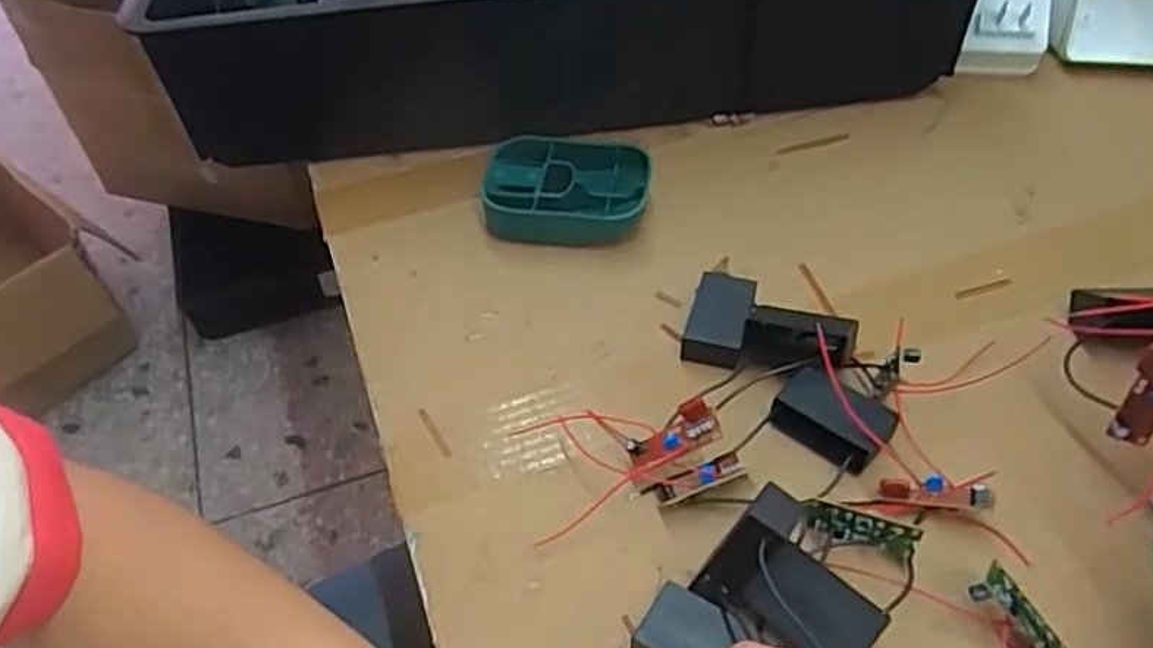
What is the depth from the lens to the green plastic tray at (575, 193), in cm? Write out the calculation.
Edges: (481, 188), (648, 198)
True size parallel to the image plane: about 9.6 cm
Apparent size = sqrt((648 - 481)^2 + (198 - 188)^2) = 167 px
Focal length: about 860 px
Distance from the camera = focal length * true size / apparent size = 860 * 9.6 / 167 = 49.4 cm
